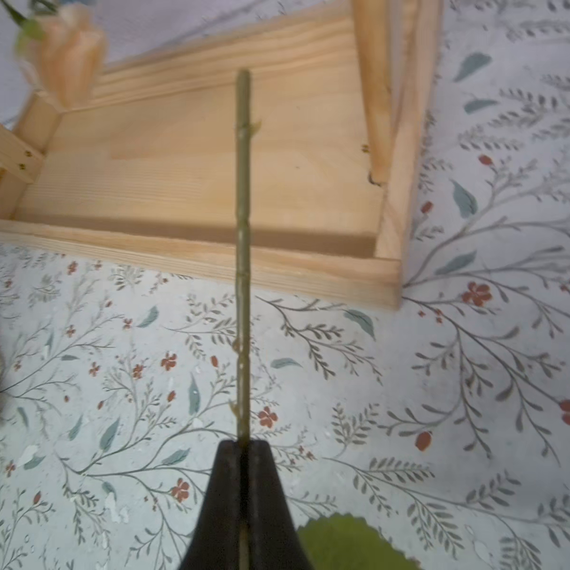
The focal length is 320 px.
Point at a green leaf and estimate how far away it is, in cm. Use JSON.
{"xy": [467, 204], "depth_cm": 23.1}
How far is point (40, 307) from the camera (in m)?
0.40
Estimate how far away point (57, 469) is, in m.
0.31
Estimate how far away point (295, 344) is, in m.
0.25
